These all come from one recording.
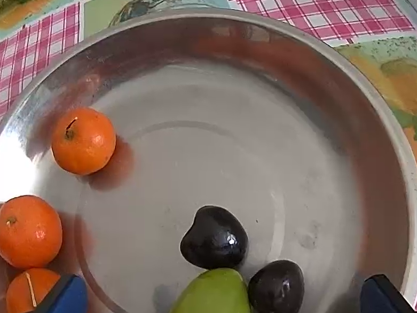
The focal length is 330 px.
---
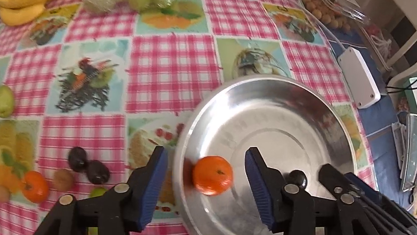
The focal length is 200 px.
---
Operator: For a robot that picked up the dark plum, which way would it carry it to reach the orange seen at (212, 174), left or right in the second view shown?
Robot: Left.
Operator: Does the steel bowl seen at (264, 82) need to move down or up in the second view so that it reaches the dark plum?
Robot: Down.
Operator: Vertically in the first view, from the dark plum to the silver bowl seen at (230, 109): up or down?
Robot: Up.
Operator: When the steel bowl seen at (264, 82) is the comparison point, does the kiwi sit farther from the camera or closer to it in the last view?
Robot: Closer.
